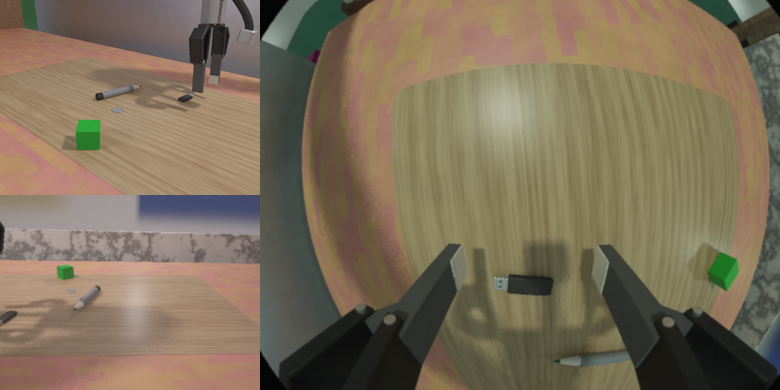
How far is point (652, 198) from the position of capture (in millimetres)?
144

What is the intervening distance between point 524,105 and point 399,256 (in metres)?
0.175

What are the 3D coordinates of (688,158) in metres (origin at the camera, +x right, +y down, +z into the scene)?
(0.168, -0.037, 0.138)

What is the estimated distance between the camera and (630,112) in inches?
5.34

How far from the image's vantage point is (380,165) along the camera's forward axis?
14.4 centimetres

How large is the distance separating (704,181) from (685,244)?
0.242 feet

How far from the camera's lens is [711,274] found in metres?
0.145

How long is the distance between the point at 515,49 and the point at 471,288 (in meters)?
0.213

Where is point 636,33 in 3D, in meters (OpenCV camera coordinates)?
(0.121, -0.172, 0.125)

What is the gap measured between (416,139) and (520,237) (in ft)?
0.387

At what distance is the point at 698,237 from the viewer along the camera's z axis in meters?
0.147

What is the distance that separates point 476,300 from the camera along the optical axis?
156mm

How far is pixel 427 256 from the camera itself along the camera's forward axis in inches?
5.98

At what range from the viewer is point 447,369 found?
0.173 meters

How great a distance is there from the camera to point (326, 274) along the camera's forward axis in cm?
16.2

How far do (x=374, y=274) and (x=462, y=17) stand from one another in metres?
0.282

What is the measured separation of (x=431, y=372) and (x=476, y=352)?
11.6 centimetres

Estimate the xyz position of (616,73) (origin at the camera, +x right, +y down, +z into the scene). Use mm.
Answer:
(84, -108, 132)
